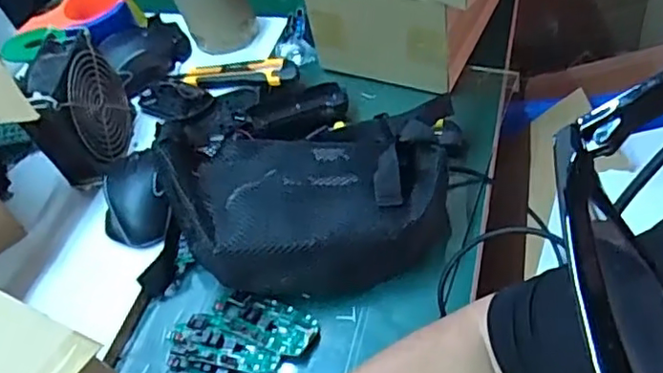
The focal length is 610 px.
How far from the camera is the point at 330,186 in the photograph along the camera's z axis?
568 mm

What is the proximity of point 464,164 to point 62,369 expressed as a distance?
0.385m

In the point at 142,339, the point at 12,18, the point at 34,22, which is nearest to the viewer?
the point at 142,339

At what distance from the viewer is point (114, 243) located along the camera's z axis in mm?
619

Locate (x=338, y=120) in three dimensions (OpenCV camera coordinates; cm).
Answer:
(1.0, -7.4, 68.8)

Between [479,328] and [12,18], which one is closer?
[479,328]

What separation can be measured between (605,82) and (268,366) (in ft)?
2.333

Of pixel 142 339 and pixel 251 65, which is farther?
pixel 251 65

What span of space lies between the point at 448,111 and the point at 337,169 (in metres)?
0.128

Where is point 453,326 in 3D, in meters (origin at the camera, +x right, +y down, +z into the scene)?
(0.087, 0.100, 0.429)

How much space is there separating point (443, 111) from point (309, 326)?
24.4 centimetres

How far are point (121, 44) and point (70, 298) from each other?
322mm

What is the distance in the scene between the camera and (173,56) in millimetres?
791

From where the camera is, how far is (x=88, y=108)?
0.655 m

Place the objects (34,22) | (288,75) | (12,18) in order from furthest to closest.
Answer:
(12,18) > (34,22) > (288,75)

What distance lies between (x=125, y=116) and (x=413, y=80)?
12.68 inches

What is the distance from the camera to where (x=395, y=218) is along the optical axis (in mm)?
528

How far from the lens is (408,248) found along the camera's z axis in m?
0.534

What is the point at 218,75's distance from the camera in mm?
747

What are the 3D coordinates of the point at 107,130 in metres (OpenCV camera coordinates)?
(-0.232, -0.059, 0.684)

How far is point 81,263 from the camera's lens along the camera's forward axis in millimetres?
620

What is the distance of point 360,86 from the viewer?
72.4cm

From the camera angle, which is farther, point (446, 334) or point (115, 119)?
point (115, 119)
